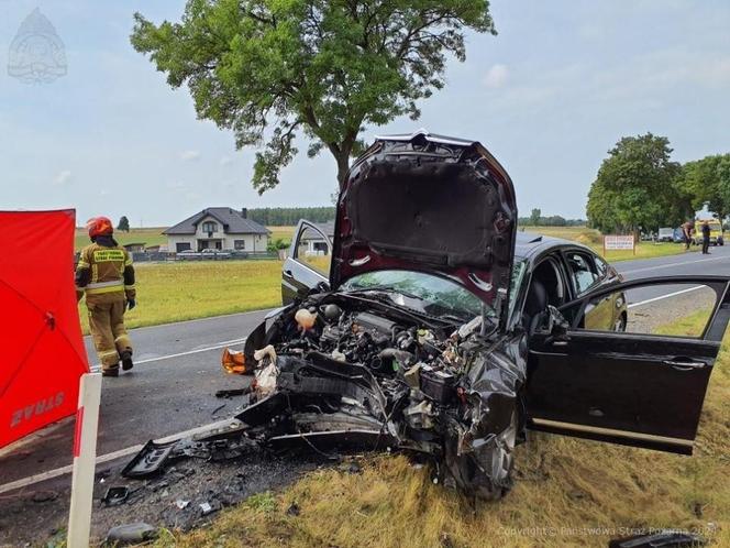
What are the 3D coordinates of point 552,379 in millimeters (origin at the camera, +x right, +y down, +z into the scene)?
(1271, 712, 3836)

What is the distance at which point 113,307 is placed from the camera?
6258 millimetres

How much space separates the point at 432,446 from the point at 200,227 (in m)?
73.1

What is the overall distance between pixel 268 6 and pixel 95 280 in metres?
15.7

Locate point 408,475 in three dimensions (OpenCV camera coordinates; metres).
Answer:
(0.28, 1.29, 3.61)

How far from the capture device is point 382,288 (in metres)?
4.70

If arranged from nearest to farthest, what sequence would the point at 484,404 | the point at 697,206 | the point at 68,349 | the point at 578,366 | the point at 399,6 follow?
the point at 484,404
the point at 578,366
the point at 68,349
the point at 399,6
the point at 697,206

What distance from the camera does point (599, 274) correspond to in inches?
253

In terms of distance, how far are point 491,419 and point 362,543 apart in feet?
3.16

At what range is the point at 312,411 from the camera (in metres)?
3.80

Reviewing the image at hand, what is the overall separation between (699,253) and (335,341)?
2934cm

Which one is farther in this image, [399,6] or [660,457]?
[399,6]

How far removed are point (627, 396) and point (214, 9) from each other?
19991 mm

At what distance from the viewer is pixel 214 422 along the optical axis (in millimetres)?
4824

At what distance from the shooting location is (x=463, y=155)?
12.8 ft

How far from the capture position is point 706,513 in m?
3.73

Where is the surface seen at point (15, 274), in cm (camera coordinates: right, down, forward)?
(-246, 0, 398)

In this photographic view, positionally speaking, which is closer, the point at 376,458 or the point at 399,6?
the point at 376,458

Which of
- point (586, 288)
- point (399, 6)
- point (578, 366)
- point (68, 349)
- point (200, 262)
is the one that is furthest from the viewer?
point (200, 262)

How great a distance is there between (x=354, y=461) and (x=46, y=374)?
94.5 inches

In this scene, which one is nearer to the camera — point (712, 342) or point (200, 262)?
point (712, 342)

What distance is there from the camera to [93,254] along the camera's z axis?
605 cm

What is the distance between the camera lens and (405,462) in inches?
147
